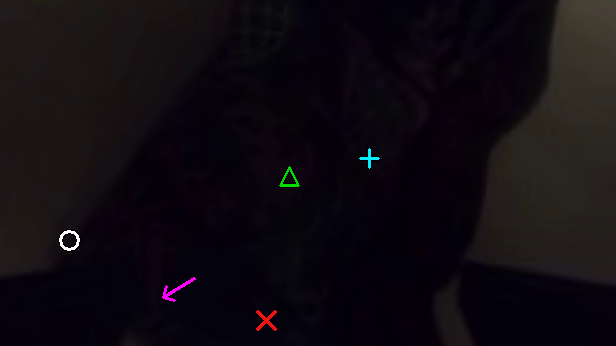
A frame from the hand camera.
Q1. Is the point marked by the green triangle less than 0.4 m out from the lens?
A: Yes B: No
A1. A: Yes

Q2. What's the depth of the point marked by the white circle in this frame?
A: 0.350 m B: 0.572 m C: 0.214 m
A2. C: 0.214 m

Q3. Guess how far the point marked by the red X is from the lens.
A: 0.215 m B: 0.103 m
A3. A: 0.215 m

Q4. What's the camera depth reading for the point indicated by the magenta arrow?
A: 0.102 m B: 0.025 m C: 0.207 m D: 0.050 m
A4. C: 0.207 m

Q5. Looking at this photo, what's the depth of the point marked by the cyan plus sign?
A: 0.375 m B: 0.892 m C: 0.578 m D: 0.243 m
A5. D: 0.243 m

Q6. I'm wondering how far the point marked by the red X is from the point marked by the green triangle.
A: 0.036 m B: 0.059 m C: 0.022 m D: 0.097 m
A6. B: 0.059 m

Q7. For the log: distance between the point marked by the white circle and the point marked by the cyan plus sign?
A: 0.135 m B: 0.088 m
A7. A: 0.135 m

